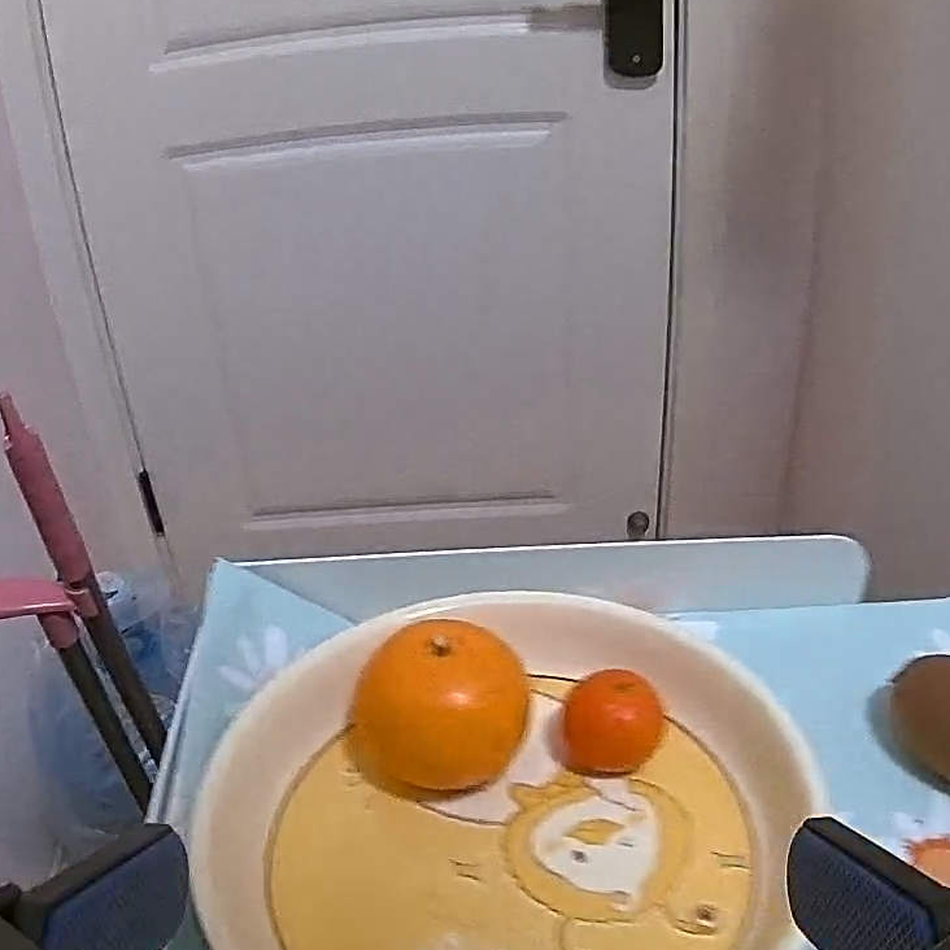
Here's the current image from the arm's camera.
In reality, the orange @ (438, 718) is 0.059 m wide.
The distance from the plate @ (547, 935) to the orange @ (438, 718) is 0.078 m.
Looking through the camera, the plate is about 0.293 m away.
